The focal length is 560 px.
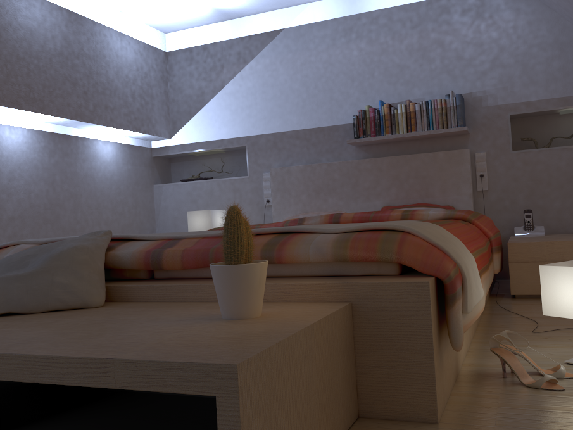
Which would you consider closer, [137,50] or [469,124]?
[469,124]

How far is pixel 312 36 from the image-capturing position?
4.75 metres

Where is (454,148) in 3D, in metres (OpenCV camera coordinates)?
(1.30, -0.51, 4.31)

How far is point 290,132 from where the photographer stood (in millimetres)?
4845

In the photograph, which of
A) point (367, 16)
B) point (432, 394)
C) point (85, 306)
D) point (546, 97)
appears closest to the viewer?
point (432, 394)

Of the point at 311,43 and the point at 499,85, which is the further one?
the point at 311,43

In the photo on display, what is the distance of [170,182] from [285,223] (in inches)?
92.3

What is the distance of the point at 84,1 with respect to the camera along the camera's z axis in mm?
4360

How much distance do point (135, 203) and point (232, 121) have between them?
116 centimetres

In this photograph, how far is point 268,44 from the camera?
4.92 metres

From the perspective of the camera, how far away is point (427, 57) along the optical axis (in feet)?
14.4

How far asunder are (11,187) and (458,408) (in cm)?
345

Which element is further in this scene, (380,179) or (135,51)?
(135,51)

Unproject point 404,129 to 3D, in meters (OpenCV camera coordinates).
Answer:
(0.90, -0.65, 4.26)

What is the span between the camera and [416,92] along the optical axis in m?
4.41

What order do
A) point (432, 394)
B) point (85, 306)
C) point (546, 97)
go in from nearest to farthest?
point (432, 394) < point (85, 306) < point (546, 97)

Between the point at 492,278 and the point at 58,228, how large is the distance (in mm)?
3144

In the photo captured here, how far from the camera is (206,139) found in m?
5.18

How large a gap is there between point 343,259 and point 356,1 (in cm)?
357

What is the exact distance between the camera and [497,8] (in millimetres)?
4169

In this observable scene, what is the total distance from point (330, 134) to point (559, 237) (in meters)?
1.96

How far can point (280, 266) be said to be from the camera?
172 centimetres

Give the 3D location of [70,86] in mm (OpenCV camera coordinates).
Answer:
(-1604, -955, 4180)
